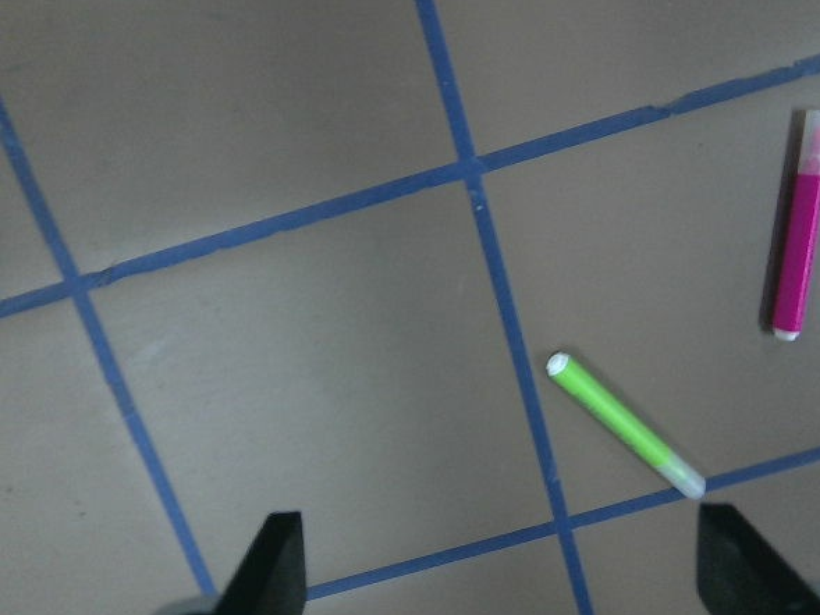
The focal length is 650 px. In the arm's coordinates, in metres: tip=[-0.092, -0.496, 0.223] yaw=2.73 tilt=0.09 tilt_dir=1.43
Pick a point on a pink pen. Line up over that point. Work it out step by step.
Pink pen: at (802, 231)
Spot straight below the gripper: (459, 310)
Gap right in the picture ≈ 0.197 m
Gap up in the picture ≈ 0.042 m
Picture right, in the arm's axes = (cos(yaw), sin(yaw)) = (cos(2.73), sin(2.73)) = (-0.916, 0.400)
Picture up, in the arm's axes = (-sin(yaw), cos(yaw)) = (-0.400, -0.916)
Move = gap right * picture right + gap up * picture up = 0.197 * (-0.916, 0.400) + 0.042 * (-0.400, -0.916) = (-0.197, 0.040) m
Target = tip + move = (-0.092, -0.496) + (-0.197, 0.040) = (-0.289, -0.456) m
Distance to move = sqrt((-0.197)^2 + 0.040^2) = 0.201 m
Lined up before moving (within 0.02 m)? 0.201 >= 0.02, so no
